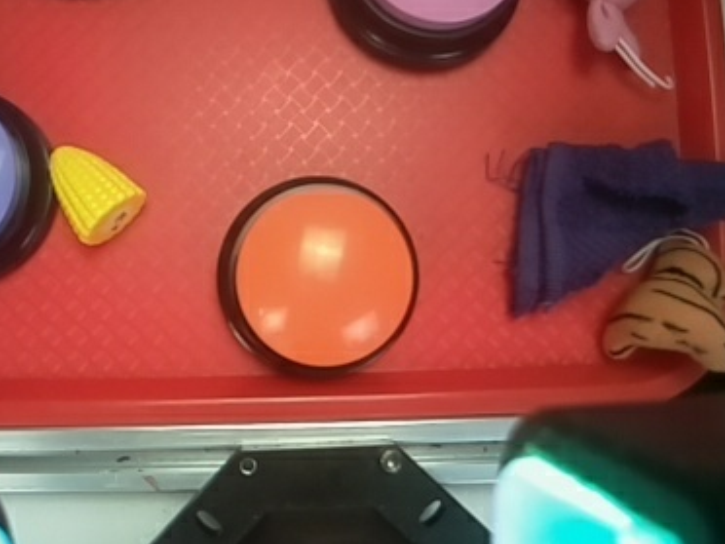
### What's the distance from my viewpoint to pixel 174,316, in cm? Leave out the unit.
27.8

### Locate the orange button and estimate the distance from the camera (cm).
320,275, 25.5 cm

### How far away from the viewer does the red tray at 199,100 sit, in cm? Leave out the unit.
28.6

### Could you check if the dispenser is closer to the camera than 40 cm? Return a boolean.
Not found.

